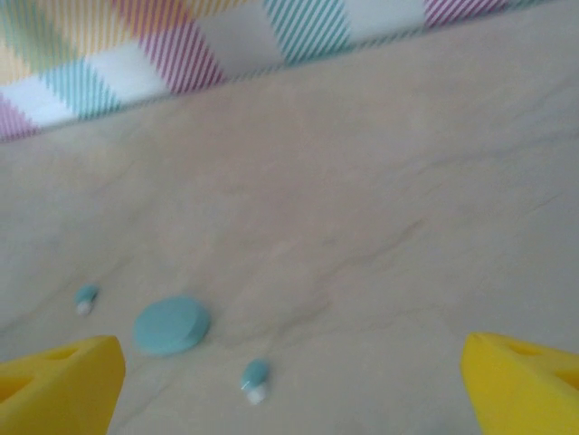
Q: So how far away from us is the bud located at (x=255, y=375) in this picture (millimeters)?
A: About 250 mm
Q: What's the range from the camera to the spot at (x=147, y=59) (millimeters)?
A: About 476 mm
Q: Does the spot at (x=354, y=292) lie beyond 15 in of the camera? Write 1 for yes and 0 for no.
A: 0
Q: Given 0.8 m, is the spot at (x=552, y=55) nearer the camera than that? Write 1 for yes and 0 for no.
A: 1
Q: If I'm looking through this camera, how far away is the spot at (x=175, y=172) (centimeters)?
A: About 41.3 cm
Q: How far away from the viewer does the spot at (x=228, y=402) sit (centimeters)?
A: About 25.7 cm
